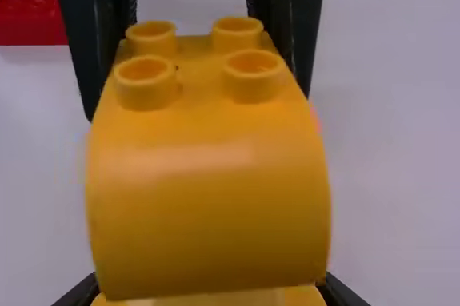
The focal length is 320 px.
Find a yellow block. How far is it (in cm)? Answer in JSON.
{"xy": [209, 187], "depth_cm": 4.4}
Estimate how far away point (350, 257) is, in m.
0.11
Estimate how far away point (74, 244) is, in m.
0.12
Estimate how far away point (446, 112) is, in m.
0.15
